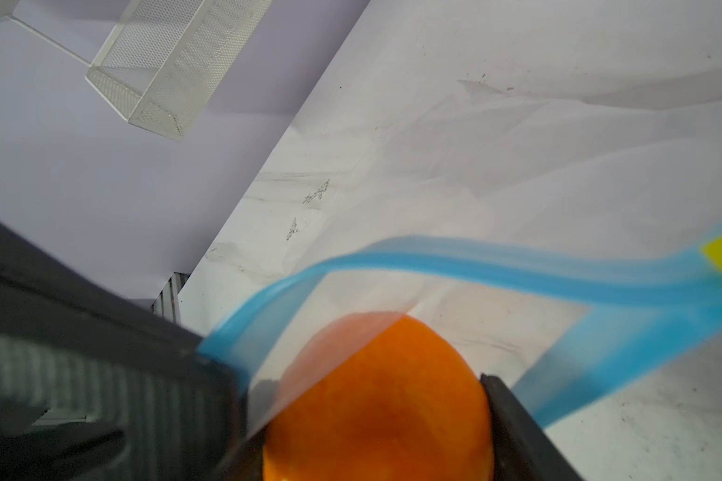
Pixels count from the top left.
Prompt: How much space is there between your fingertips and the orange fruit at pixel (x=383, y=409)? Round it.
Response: around 2 cm

